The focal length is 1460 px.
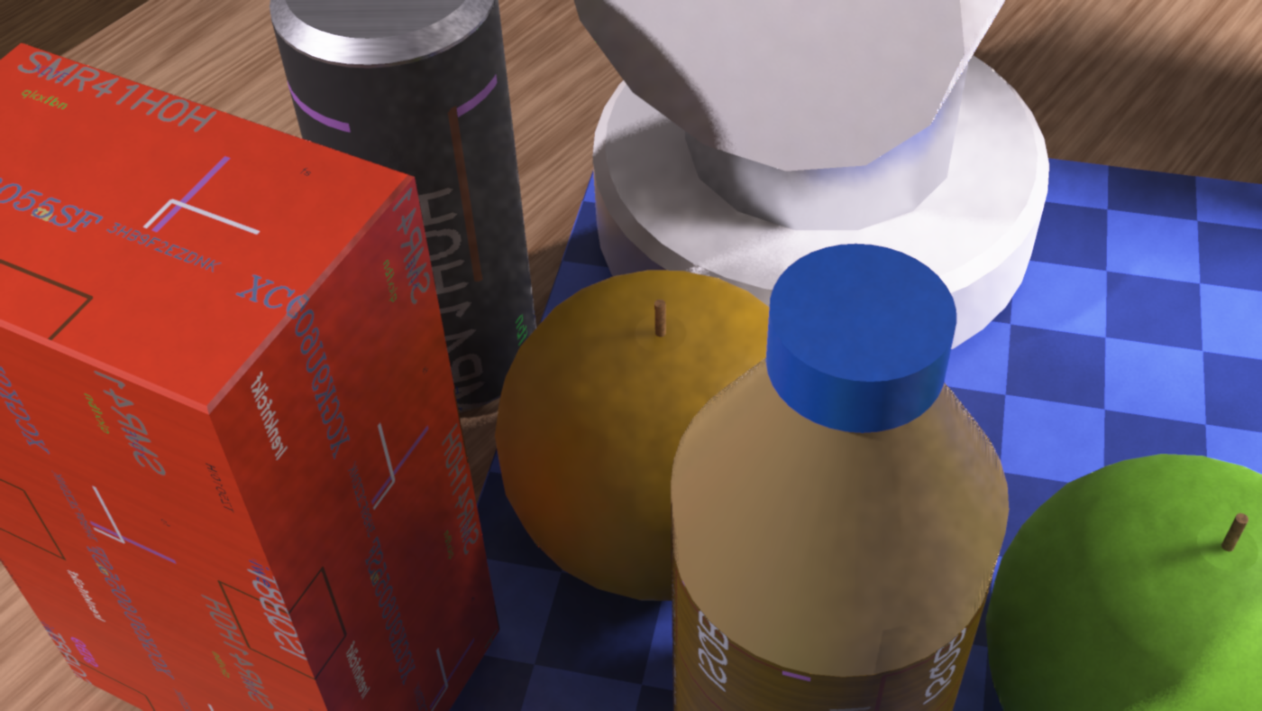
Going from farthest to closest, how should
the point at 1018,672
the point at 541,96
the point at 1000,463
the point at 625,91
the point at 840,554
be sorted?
the point at 541,96 > the point at 625,91 > the point at 1018,672 > the point at 1000,463 > the point at 840,554

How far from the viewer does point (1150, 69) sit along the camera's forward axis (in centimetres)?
52.0

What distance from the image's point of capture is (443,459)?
0.31 meters

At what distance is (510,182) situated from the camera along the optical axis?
0.38 metres

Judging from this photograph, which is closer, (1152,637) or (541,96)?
(1152,637)

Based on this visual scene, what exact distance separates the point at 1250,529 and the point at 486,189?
19.3 centimetres

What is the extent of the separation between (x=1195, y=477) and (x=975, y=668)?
83mm

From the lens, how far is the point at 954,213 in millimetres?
425

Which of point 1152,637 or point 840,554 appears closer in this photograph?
point 840,554

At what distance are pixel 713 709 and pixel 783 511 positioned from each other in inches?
2.62

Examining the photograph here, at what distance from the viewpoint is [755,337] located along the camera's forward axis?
34.6cm

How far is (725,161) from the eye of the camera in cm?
41.9

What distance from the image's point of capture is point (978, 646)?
372 mm

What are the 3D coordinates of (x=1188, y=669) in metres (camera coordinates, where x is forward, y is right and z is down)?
(0.289, 0.110, 0.062)

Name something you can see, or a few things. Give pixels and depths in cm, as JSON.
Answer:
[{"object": "bottle", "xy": [836, 504], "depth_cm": 24.4}]

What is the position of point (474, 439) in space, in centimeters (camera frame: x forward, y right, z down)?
(42.1, -4.5, 2.4)

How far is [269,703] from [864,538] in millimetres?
143

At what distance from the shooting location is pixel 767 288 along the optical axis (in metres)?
0.41
